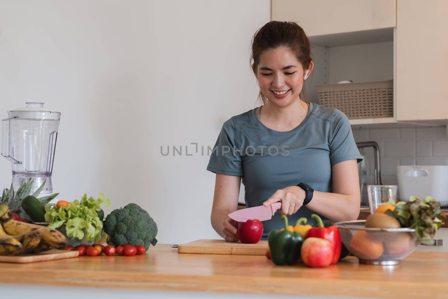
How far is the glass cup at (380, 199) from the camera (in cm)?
185.8
